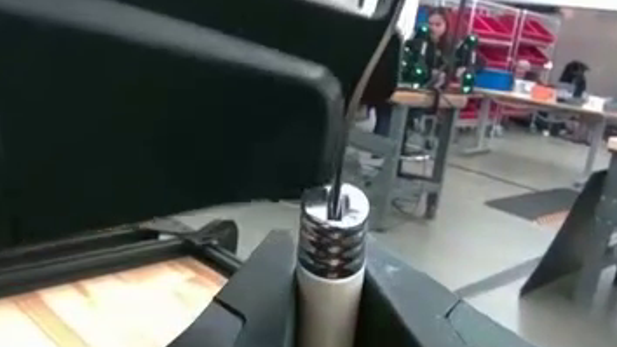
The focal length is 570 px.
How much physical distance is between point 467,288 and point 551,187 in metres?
2.546

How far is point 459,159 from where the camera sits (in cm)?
550.4

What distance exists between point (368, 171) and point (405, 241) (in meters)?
0.658

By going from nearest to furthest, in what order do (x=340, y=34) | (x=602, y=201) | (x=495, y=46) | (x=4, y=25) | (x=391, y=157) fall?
(x=4, y=25) → (x=340, y=34) → (x=602, y=201) → (x=391, y=157) → (x=495, y=46)

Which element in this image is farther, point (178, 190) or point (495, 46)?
point (495, 46)

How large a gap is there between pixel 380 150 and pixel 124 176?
11.570 ft

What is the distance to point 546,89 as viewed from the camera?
562.2cm

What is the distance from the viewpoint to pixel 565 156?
5.818 meters

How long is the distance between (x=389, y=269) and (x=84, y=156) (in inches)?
1.90

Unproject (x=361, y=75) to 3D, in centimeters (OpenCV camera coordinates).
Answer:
(0.8, -1.4, 8.4)

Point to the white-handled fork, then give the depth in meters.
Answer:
[330, 288], 0.083 meters

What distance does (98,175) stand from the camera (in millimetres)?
60

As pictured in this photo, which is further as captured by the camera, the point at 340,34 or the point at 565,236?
the point at 565,236

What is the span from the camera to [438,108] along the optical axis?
3.558m

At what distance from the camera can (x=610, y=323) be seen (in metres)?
2.632

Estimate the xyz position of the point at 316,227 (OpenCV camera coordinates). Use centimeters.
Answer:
(0.1, 0.8, 8.0)

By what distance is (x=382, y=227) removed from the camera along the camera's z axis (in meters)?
3.495

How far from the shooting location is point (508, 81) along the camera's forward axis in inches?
221.79
